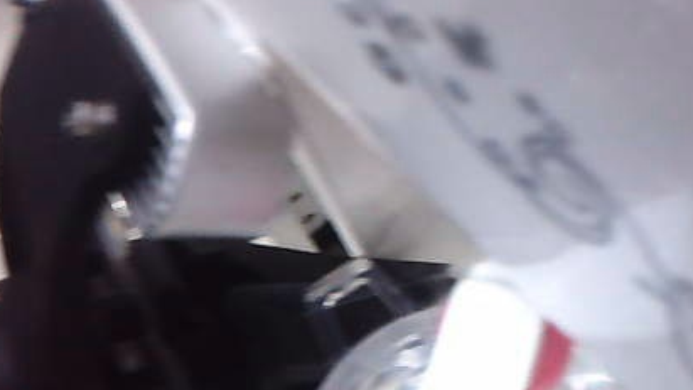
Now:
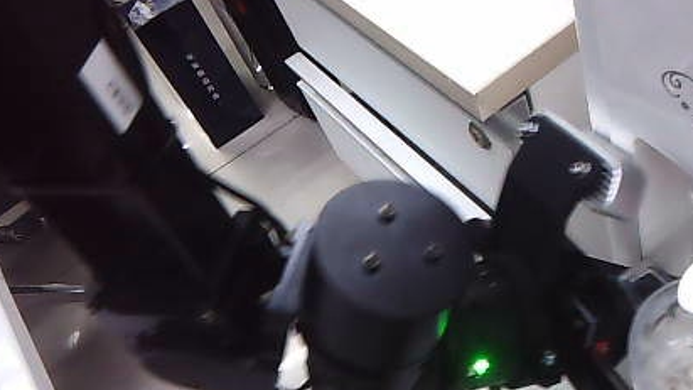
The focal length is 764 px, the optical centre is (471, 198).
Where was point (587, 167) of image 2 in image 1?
[105, 115]
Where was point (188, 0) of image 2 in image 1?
out of view
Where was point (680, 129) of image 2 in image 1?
[312, 24]
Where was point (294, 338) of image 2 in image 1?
out of view
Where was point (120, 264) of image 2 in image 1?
moved
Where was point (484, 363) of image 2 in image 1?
out of view
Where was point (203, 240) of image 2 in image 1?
moved
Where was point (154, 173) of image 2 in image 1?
moved
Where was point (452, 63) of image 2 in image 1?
out of view
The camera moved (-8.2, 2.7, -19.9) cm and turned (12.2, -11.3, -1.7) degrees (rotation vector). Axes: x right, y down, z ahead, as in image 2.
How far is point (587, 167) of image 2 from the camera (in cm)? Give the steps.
In image 1: (105, 115)
Lens distortion: small
With the camera's turn undone = (105, 115) rotated by (-12.2, 11.3, 1.7) degrees = (277, 271)
Parallax in x = 277 - 587 = -310 px
Pixels from centre = 277 - 471 = -194 px
Depth = (focal length · move right - pixels from centre · move ahead) / parallax = (764 · (-8.2) - (-194) · (-19.9)) / (-310) = (-6264.8 - 3860.6) / (-310) = -10125.4 / (-310) = 32.7 cm
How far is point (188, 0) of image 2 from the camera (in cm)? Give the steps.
In image 1: out of view, so can't triangulate
Depth ≈ 148.4 cm
